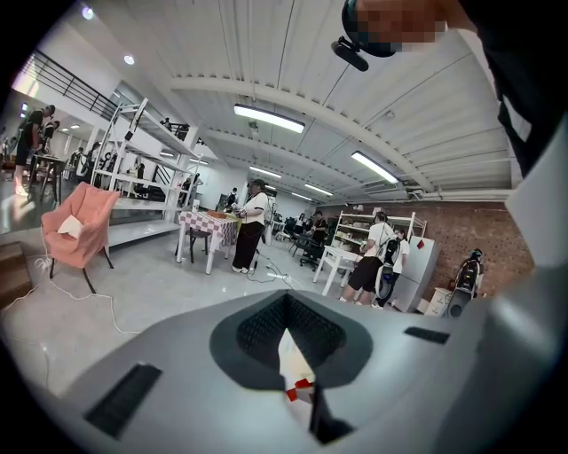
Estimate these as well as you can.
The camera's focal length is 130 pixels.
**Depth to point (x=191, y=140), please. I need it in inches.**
96.1

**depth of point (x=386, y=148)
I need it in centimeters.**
170.8

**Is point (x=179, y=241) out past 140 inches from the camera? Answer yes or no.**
no

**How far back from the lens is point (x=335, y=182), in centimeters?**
425.2

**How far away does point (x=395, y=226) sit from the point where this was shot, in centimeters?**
303.3

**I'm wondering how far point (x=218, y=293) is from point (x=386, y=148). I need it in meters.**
3.228

